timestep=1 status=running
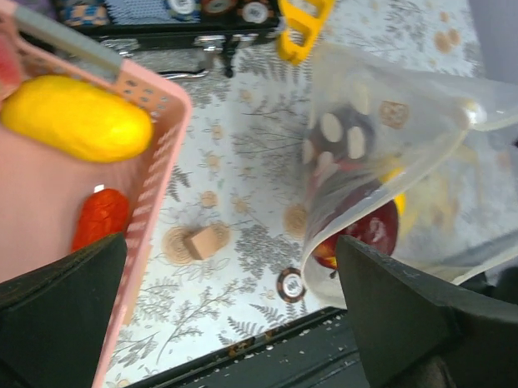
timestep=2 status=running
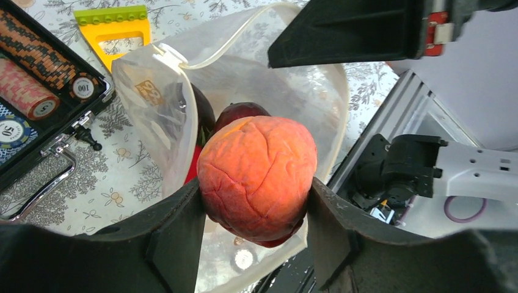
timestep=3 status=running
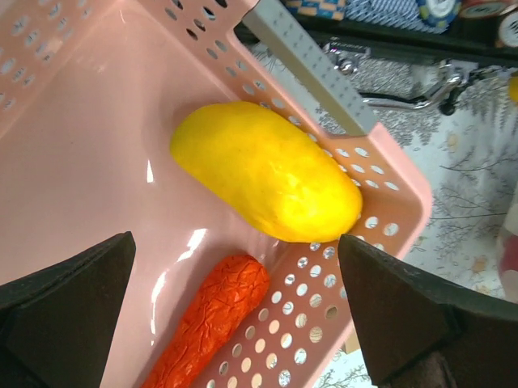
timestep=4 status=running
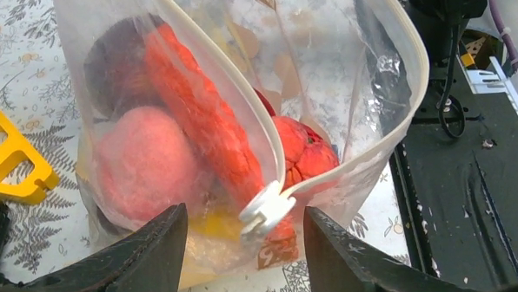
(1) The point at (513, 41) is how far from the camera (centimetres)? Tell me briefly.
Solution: Maybe 43.8 centimetres.
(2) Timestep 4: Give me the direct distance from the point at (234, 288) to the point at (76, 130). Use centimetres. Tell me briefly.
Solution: Looks like 23.1 centimetres.
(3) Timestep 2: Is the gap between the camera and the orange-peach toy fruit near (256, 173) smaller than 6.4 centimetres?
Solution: No
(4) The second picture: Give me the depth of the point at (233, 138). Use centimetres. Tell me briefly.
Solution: I'd say 11.6 centimetres.
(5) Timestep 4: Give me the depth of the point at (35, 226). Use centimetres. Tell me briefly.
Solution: I'd estimate 31.1 centimetres.
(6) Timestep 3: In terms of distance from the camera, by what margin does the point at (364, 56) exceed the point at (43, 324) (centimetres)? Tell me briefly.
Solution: About 14.7 centimetres.
